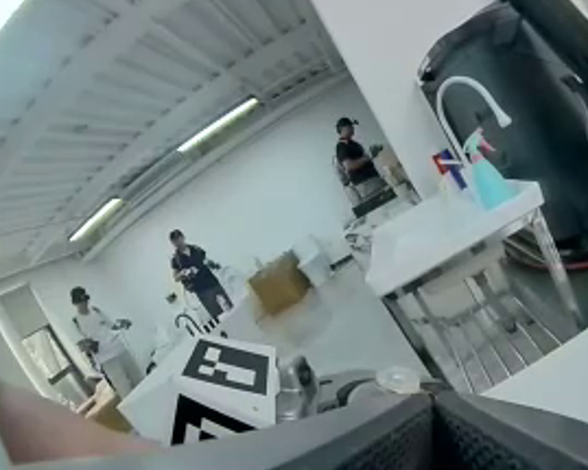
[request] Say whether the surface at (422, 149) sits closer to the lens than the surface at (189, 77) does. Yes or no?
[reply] Yes.
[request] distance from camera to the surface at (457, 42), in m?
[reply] 0.97 m.
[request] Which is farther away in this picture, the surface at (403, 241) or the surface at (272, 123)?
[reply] The surface at (272, 123).
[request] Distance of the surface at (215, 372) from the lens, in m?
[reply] 0.21 m.
